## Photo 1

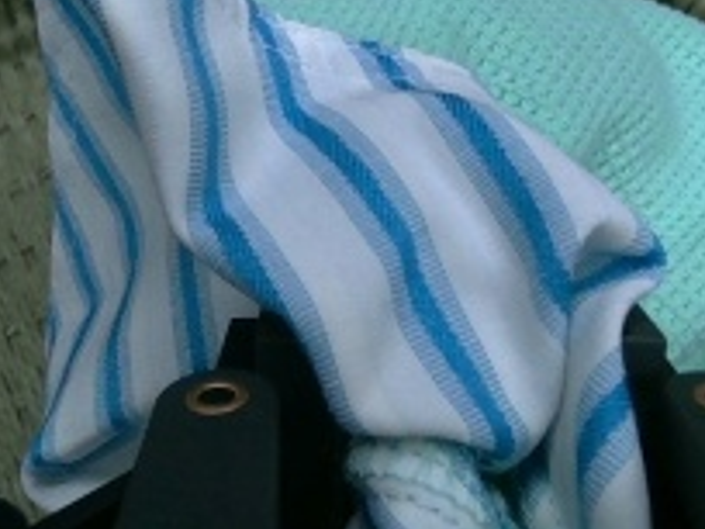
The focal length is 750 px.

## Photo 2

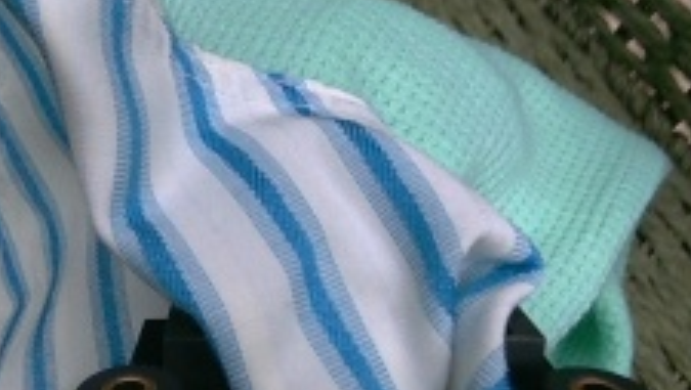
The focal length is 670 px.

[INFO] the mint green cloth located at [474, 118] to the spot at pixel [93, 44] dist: 0.062 m.
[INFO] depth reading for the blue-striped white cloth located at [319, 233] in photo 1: 0.082 m.
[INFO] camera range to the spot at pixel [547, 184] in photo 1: 0.082 m.
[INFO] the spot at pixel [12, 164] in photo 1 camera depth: 0.277 m.
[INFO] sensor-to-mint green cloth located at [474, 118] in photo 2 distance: 0.115 m.
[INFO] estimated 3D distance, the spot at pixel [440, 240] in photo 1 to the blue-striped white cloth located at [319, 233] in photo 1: 0.013 m.
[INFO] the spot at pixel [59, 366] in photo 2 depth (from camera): 0.091 m.
